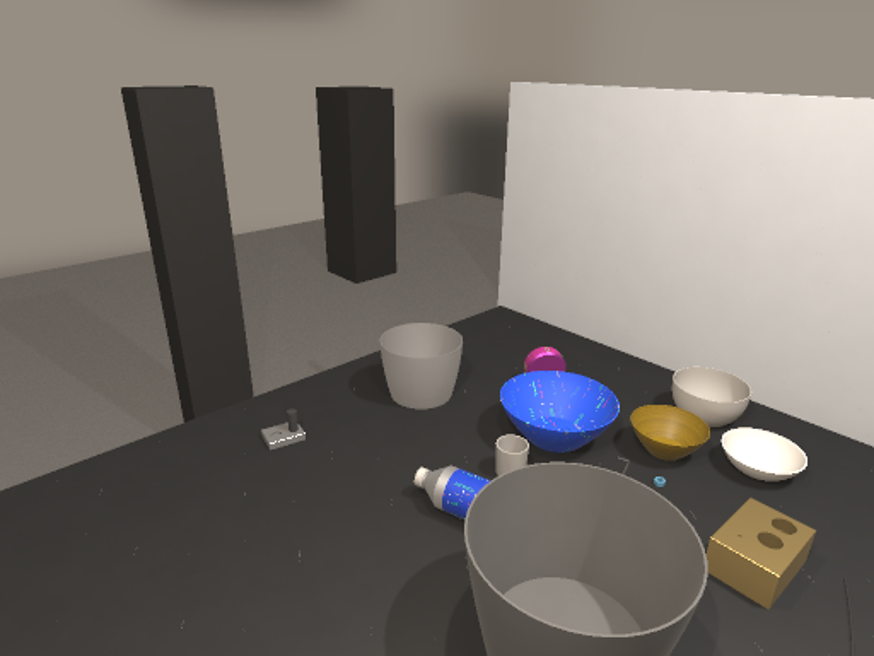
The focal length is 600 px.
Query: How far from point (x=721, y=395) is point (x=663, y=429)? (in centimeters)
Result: 19.7
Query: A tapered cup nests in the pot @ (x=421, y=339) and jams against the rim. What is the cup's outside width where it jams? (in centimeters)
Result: 16.4
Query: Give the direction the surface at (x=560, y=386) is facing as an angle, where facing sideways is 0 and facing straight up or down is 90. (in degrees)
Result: 31
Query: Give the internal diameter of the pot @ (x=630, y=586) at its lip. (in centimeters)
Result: 25.3
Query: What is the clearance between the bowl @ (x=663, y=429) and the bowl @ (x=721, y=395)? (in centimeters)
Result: 3.5
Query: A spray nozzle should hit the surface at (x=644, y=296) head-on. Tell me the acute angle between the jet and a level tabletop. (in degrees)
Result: 0
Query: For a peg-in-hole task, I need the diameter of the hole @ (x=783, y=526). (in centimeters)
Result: 3.2
